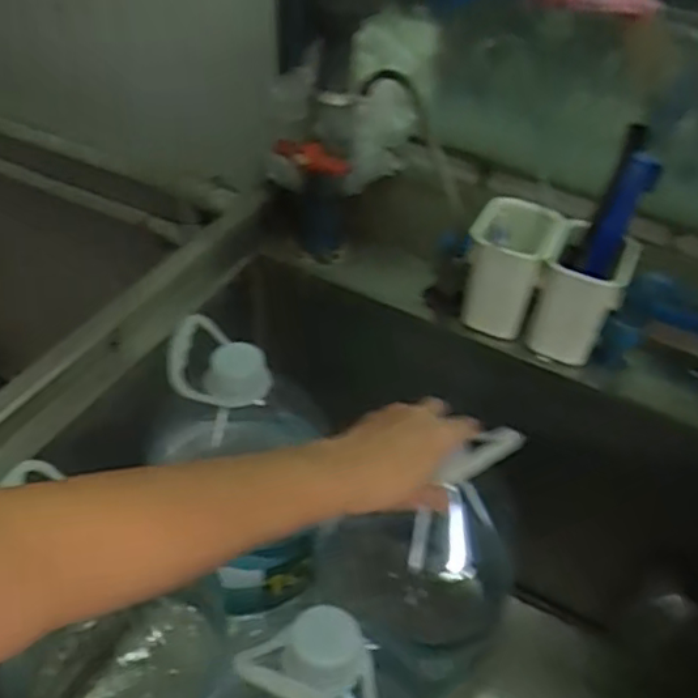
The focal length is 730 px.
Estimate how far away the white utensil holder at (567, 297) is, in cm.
71.6
